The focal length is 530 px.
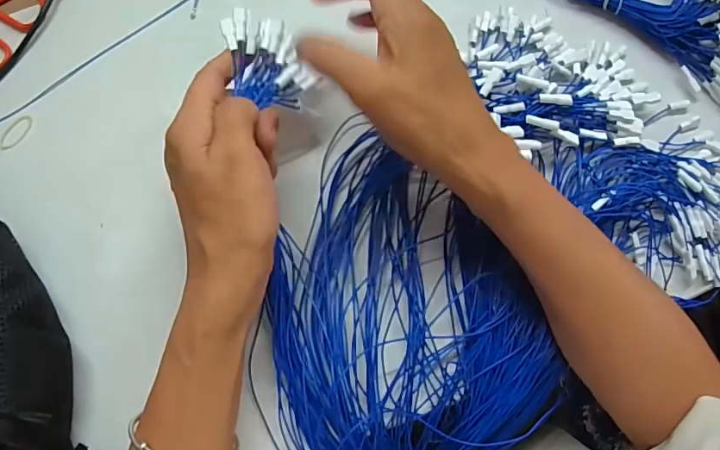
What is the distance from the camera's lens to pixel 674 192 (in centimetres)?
32.1

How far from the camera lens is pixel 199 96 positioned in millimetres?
263

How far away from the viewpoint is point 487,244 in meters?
0.33

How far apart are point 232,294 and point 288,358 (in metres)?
0.08

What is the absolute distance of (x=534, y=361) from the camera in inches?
12.10

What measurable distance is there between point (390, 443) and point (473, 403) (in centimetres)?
5.9

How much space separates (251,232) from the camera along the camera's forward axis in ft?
0.81

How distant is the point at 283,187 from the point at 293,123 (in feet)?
0.15

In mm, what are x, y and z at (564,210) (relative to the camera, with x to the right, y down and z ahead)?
(104, -11, 258)

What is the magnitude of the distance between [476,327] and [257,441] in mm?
154

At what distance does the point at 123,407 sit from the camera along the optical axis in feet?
1.03

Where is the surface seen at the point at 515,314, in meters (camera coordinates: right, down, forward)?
(0.096, 0.050, 0.312)

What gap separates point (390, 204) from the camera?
1.093 ft

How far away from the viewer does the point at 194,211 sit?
245 mm

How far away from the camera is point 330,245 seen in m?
0.33

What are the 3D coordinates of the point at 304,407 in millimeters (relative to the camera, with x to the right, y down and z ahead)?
(-32, 110, 305)
